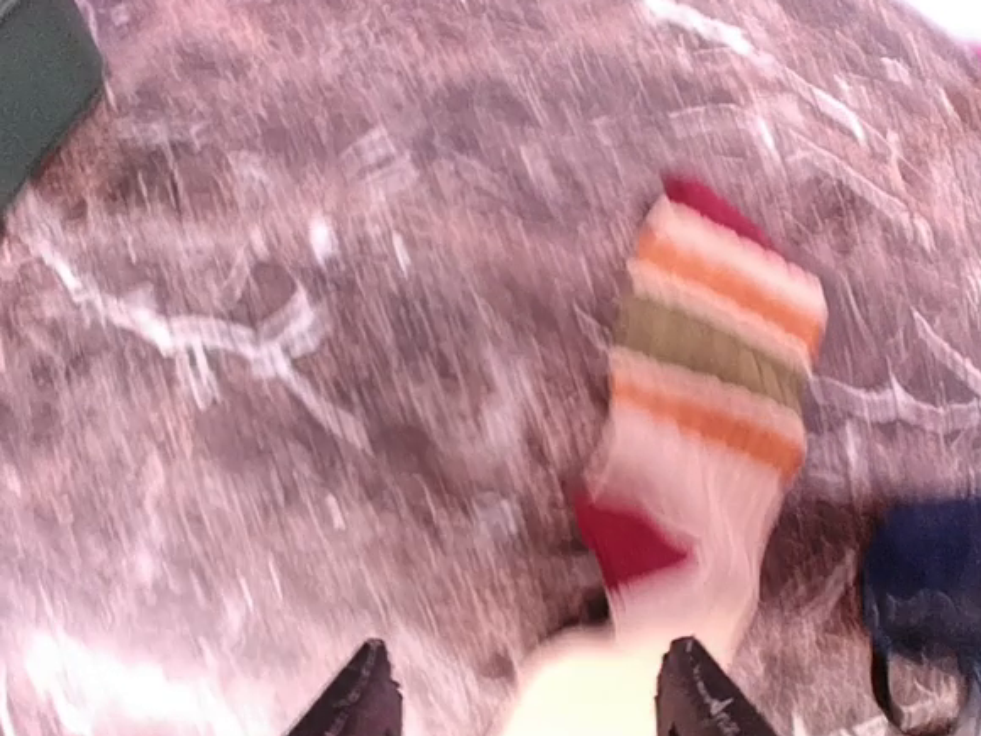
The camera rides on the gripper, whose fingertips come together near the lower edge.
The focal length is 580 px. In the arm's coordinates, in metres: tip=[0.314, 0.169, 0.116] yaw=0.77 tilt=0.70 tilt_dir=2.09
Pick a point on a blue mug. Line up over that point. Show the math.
Blue mug: pixel (971, 582)
Spot straight below the gripper: (469, 619)
Gap right in the picture ≈ 0.166 m
Gap up in the picture ≈ 0.003 m
Picture right, in the arm's axes = (cos(yaw), sin(yaw)) = (cos(0.77), sin(0.77)) = (0.718, 0.696)
Picture up, in the arm's axes = (-sin(yaw), cos(yaw)) = (-0.696, 0.718)
Move = gap right · picture right + gap up · picture up = 0.166 · (0.718, 0.696) + 0.003 · (-0.696, 0.718) = (0.117, 0.118) m
Target = tip + move = (0.314, 0.169) + (0.117, 0.118) = (0.431, 0.287) m
Length of the move = √(0.117² + 0.118²) = 0.166 m
Lined up before the move (within 0.02 m)? 0.166 ≥ 0.02, so no
